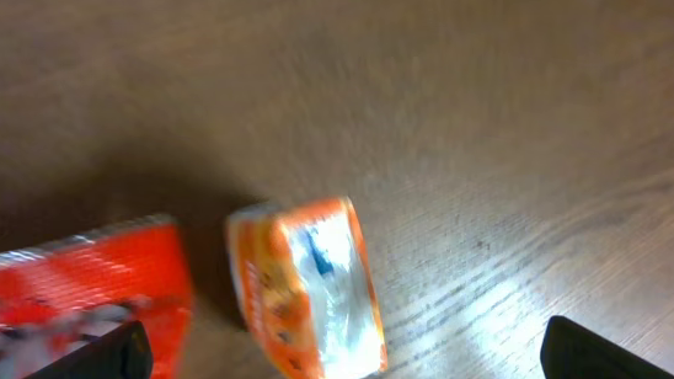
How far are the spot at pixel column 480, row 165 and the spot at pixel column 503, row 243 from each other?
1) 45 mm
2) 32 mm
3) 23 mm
1) 45 mm
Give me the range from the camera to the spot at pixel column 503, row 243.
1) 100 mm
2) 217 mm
2) 217 mm
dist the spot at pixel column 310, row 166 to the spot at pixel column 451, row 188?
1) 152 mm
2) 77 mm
2) 77 mm
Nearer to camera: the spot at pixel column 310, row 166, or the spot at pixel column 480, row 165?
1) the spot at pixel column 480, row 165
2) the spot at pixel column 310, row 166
2) the spot at pixel column 310, row 166
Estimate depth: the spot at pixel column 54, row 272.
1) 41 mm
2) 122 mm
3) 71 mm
2) 122 mm
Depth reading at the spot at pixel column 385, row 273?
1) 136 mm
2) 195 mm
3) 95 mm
2) 195 mm
